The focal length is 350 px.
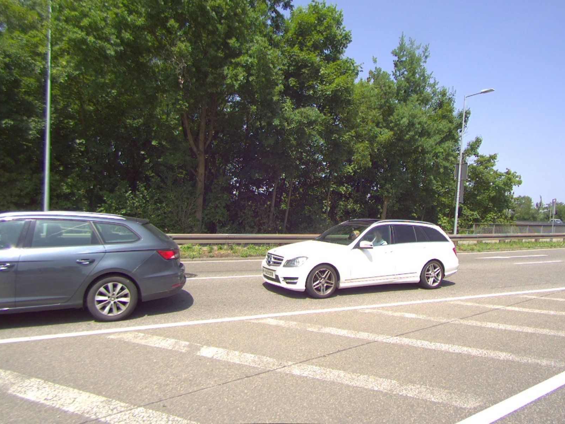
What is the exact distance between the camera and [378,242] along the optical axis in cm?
707

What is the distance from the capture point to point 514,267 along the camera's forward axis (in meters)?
10.7

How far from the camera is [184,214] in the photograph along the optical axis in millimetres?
15634

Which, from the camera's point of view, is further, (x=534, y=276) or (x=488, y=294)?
(x=534, y=276)

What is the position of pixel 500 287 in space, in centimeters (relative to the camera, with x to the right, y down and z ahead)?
(475, 157, 756)

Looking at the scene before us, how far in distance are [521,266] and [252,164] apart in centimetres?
1141

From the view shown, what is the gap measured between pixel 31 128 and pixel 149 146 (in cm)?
640

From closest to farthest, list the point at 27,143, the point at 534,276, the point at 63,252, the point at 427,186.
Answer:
the point at 63,252, the point at 534,276, the point at 27,143, the point at 427,186

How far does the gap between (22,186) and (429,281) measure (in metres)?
14.4

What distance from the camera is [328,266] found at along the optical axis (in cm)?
659

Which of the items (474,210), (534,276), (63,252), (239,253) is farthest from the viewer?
(474,210)

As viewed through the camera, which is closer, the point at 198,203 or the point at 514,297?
the point at 514,297

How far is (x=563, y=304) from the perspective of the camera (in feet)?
20.3

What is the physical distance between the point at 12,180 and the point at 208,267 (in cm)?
963

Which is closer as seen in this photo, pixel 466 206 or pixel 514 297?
pixel 514 297

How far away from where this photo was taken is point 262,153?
51.3 ft

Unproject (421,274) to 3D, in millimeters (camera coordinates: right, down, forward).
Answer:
(2989, 1285, 7491)

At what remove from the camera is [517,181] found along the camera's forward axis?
2415 cm

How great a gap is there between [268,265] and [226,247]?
587cm

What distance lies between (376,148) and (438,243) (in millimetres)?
13406

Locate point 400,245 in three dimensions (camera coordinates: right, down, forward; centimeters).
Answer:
(246, 67, 721)

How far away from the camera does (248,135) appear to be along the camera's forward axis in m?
15.8

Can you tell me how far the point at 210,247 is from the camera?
12.2m
